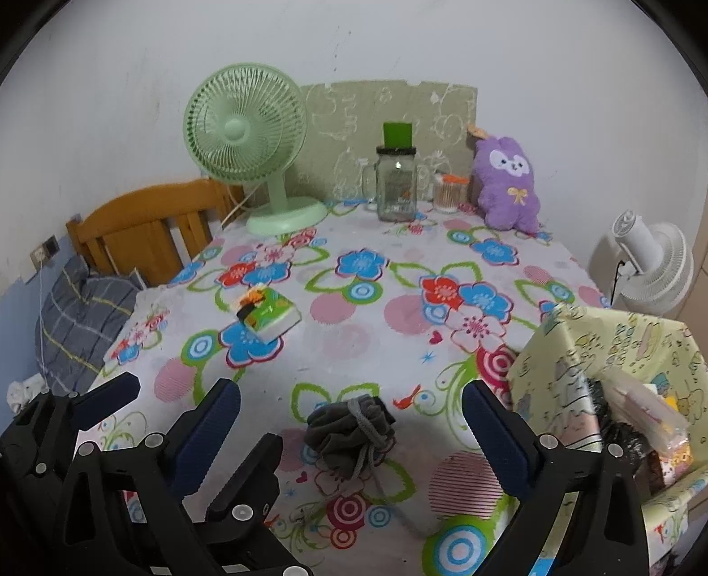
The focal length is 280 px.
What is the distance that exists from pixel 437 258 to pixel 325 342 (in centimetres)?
21.6

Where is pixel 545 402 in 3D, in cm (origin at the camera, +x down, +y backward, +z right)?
(6.9, -13.0, 11.9)

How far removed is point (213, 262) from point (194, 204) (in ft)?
1.056

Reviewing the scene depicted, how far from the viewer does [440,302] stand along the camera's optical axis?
0.313m

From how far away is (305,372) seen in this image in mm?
246

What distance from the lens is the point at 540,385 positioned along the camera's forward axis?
0.470 ft

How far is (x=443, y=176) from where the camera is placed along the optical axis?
504 millimetres

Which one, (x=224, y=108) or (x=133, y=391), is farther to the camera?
(x=224, y=108)

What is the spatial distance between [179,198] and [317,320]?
0.609 meters

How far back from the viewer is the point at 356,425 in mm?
168

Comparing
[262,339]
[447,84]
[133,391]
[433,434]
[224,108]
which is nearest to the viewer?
[133,391]

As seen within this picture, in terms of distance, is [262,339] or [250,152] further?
[250,152]

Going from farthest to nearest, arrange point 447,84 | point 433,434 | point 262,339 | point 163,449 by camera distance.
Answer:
point 447,84 → point 262,339 → point 433,434 → point 163,449

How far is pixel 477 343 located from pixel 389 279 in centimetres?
14.3

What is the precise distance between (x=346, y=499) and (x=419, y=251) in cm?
34.8

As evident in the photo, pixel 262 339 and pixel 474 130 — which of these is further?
pixel 474 130

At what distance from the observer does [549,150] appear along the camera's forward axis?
476 millimetres

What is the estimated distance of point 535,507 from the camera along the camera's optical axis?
3.9cm

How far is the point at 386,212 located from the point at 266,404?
0.392 metres

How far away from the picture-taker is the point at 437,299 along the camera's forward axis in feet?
1.041

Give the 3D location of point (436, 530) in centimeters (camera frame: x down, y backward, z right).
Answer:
(15.8, -12.4, 5.6)

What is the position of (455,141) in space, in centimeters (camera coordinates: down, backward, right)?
(-32.7, -52.0, 22.2)

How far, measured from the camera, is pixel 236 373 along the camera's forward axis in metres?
0.246
